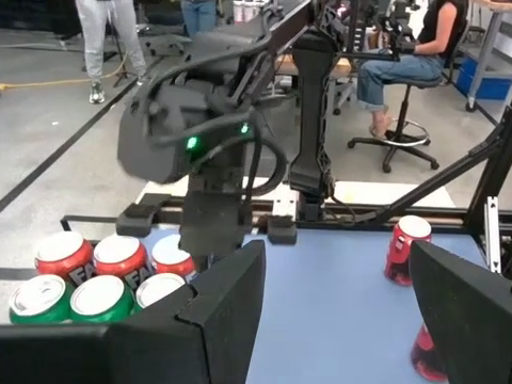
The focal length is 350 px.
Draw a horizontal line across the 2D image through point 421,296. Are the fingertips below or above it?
above
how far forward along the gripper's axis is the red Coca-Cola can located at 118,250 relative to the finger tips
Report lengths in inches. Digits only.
11.9
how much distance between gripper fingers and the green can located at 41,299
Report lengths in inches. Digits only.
16.5
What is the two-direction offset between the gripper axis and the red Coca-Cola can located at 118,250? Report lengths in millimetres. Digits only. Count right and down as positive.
(-258, 168)
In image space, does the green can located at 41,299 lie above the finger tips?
no
